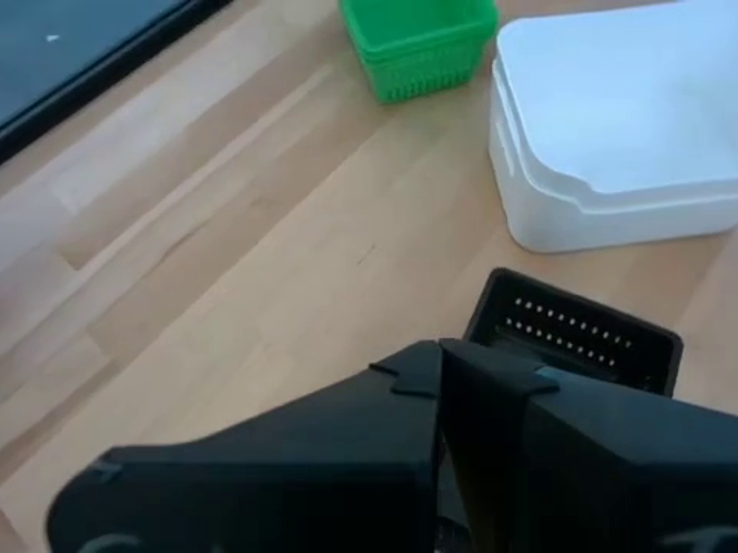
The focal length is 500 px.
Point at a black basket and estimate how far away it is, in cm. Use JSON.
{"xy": [575, 329], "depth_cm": 31.4}
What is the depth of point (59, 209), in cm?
42.5
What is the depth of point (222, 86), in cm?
49.7
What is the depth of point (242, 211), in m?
0.426
